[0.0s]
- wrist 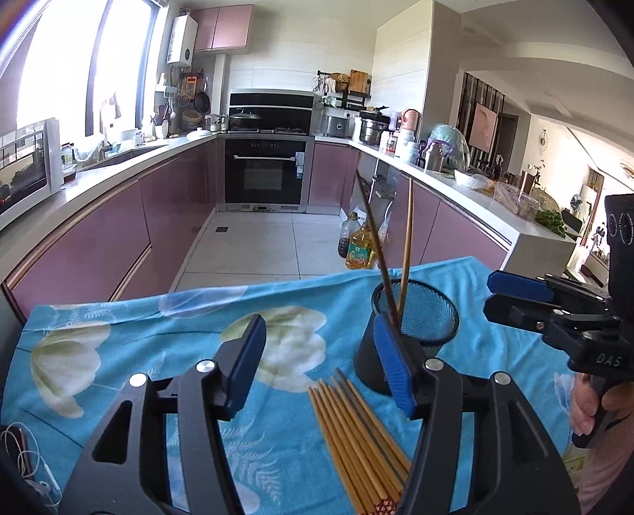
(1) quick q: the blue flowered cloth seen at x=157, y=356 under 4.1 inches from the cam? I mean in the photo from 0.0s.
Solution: No
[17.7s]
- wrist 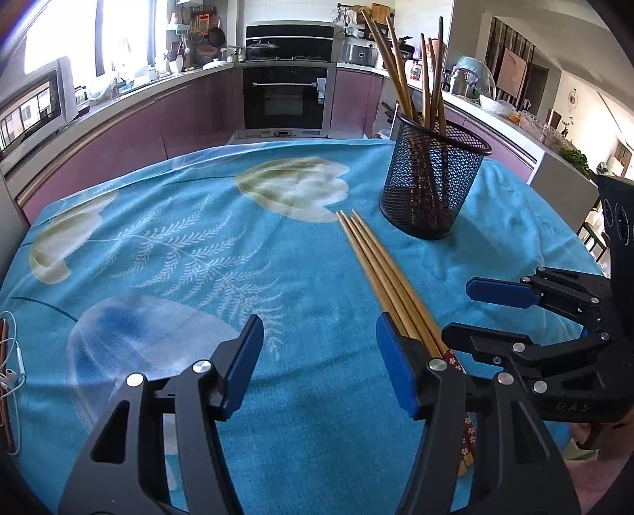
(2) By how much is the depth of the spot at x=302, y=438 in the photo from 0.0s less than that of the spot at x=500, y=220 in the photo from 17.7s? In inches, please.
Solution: 3.1 inches
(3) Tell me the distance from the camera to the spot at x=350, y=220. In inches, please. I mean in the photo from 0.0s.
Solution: 69.1 inches
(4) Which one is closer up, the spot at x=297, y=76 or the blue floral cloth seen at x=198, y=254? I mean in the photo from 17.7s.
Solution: The blue floral cloth seen at x=198, y=254
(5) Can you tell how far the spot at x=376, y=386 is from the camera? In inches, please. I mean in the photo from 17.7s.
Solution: 4.8 inches
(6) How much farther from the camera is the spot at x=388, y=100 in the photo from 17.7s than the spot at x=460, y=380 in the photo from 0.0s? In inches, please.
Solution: 61.7 inches
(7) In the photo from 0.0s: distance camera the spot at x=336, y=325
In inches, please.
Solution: 12.1 inches
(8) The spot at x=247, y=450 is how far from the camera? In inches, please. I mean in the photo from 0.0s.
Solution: 6.2 inches
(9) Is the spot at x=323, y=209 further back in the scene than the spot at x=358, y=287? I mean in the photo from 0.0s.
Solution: Yes
